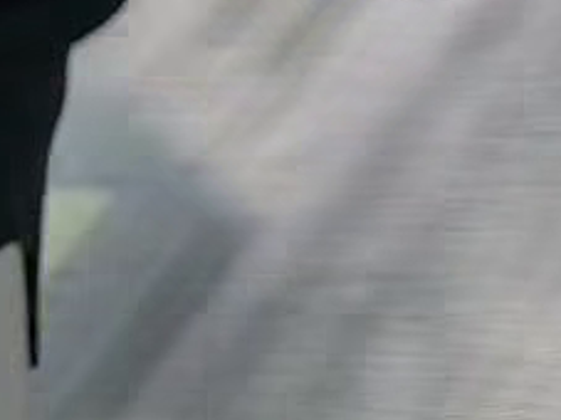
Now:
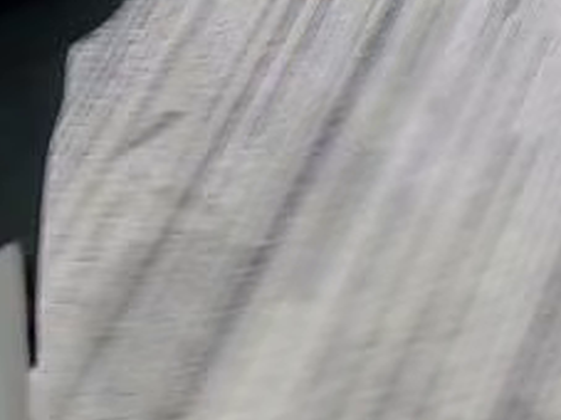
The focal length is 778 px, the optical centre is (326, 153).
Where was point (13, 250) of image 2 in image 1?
on the gripper
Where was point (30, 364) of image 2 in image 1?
on the gripper
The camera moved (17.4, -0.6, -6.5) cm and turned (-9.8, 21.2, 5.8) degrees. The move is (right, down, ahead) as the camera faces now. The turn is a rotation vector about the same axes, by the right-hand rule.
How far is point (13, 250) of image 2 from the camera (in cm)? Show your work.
Same point in image 1: it moves with the camera, so can't triangulate
Estimated depth ~ 6.4 cm
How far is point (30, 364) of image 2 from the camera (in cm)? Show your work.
Same point in image 1: it moves with the camera, so can't triangulate
Estimated depth ~ 7.4 cm
